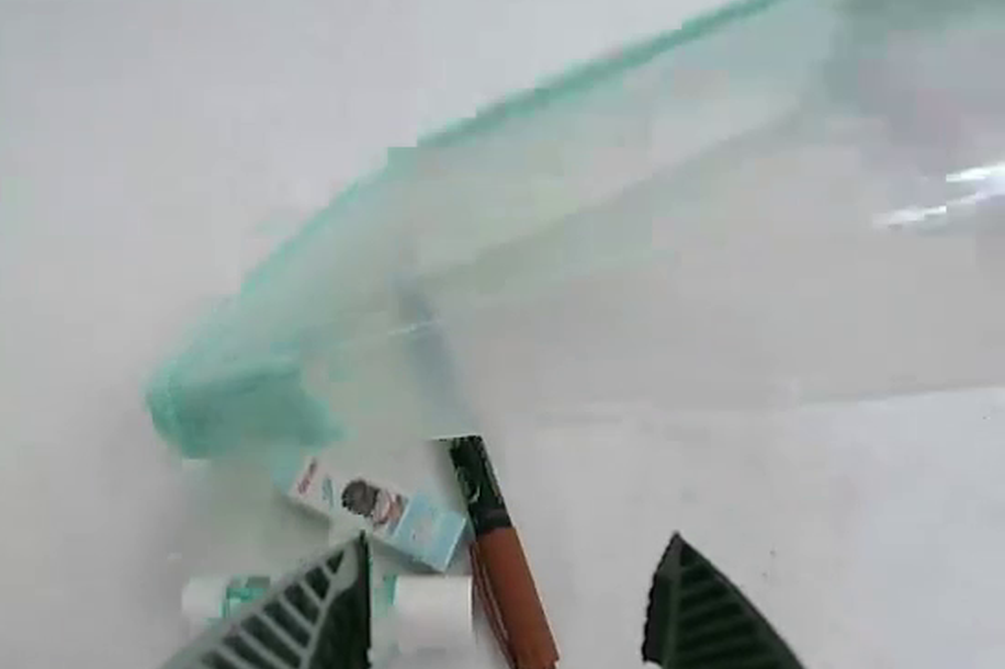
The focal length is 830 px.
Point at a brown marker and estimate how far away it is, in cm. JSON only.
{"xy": [504, 585], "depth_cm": 23.2}
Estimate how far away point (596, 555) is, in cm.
24.1
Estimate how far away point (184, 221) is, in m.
0.29
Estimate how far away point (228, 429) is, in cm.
26.3
